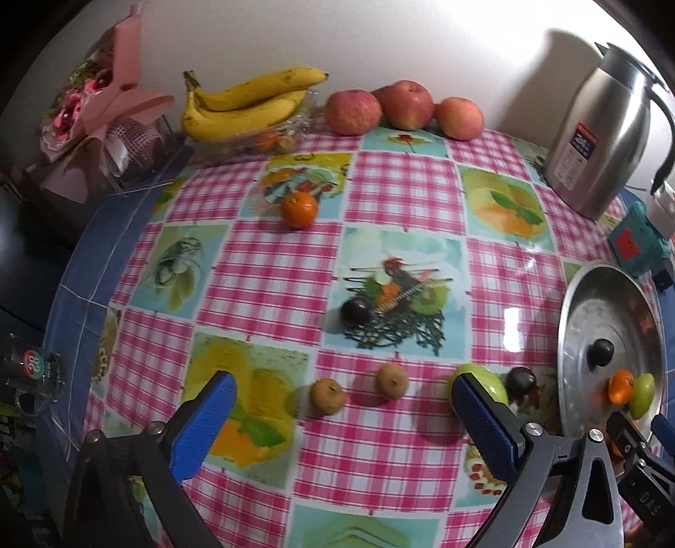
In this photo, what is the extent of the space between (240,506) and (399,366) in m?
0.176

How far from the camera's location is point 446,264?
222mm

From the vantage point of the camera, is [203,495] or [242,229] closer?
[203,495]

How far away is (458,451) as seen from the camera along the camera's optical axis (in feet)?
0.521

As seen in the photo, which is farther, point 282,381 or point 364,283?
point 364,283

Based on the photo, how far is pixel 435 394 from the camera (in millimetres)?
180

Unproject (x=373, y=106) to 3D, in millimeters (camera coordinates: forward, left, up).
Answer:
(277, -42, 256)

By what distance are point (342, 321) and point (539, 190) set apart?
1.041 ft

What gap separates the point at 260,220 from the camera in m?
0.262

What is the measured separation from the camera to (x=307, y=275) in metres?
0.230

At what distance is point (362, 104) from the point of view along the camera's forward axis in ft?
0.888

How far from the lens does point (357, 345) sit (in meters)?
0.202

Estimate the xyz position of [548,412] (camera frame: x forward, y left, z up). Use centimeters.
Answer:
(15.7, -18.2, -10.2)

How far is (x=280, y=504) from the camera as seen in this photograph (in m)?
0.150

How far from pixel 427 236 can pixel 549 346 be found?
16.1 cm

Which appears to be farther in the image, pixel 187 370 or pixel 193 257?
pixel 193 257

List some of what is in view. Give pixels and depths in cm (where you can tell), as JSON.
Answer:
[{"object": "green fruit", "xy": [492, 380], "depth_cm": 14.9}, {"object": "bowl", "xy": [591, 312]}, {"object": "orange", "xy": [298, 209], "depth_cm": 22.9}, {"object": "steel jug", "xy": [603, 143]}]

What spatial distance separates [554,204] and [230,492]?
48.1 cm
